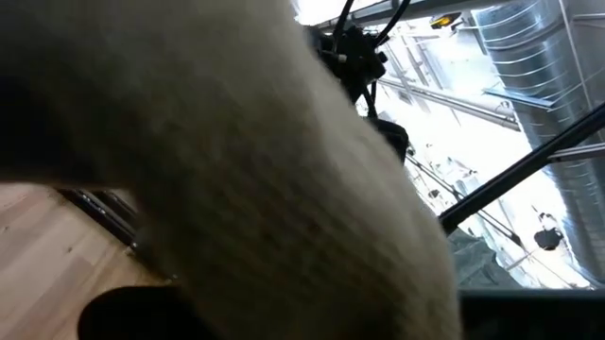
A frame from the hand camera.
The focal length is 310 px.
What's the depth of the surface at 462,81 in this frame, in m?
3.67
What's the depth of the surface at 480,146 in this frame, in m?
3.79
What's the depth of the surface at 430,126 in this frame, in m?
4.42
What's the depth of the surface at 431,153 in this frame, in m?
4.57
What's the depth of the surface at 429,57 in this frame, in m?
3.94
What's the depth of the surface at 509,103 in this frame, in m?
2.90
